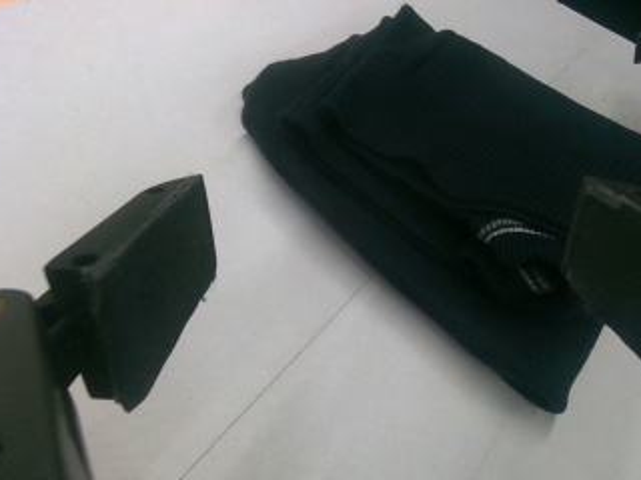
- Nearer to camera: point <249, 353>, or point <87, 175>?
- point <249, 353>
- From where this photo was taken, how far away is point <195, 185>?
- 9.5 centimeters
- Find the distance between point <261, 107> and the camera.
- 24.7 centimeters
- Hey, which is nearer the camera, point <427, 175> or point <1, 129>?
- point <427, 175>
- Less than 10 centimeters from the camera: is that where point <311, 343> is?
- no
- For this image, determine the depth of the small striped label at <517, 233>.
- 18.0 centimeters
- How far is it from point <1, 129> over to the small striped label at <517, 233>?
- 27.4 centimeters
